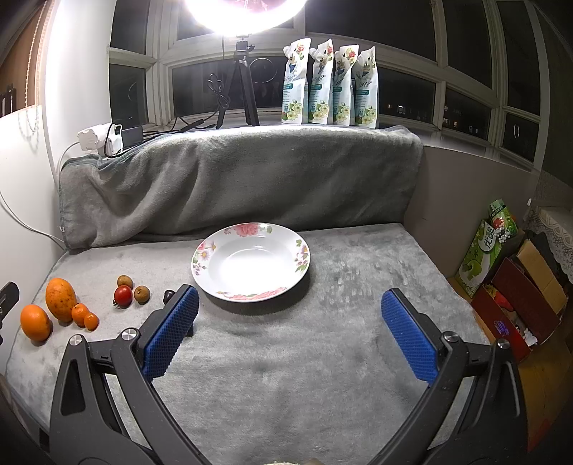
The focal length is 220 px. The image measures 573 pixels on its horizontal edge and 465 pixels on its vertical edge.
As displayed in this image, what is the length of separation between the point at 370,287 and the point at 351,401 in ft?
0.573

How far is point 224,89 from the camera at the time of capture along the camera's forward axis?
1.205 ft

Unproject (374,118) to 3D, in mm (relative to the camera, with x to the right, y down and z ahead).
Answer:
(220, -273, 485)

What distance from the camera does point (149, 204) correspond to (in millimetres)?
355

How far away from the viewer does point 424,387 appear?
15.7 centimetres

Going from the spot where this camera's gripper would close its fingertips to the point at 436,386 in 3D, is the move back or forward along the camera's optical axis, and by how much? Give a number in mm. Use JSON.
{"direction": "back", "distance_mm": 87}

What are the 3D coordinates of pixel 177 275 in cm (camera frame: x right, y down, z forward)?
(-18.1, 8.2, 32.3)

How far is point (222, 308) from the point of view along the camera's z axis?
0.898 feet

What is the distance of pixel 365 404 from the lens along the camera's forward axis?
0.515 ft

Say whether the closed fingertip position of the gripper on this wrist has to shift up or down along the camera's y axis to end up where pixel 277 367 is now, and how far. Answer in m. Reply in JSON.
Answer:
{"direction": "down", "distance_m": 0.117}

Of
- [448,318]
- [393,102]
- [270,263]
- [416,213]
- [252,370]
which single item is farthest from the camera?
[393,102]

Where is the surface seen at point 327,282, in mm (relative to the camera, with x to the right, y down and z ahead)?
(58, 84, 316)

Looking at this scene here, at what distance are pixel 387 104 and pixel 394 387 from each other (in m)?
1.290

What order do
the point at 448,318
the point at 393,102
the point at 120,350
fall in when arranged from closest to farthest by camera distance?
1. the point at 120,350
2. the point at 448,318
3. the point at 393,102

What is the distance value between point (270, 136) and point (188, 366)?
1.153ft

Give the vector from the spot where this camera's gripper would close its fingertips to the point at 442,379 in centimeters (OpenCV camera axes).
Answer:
(4.8, 1.2, -8.5)

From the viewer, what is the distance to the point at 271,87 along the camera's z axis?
0.969 m

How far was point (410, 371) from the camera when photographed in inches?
7.05

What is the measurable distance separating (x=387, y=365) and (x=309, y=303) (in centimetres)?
13.4

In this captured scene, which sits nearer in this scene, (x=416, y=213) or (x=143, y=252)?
(x=143, y=252)

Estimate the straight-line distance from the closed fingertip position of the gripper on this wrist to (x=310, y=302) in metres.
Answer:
0.172

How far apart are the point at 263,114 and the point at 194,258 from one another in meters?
0.932

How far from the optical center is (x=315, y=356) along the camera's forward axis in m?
0.214

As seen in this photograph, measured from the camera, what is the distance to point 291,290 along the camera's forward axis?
0.305 meters

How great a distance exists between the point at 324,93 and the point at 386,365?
21.44 inches

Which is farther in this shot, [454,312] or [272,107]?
[272,107]

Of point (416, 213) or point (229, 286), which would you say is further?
point (416, 213)
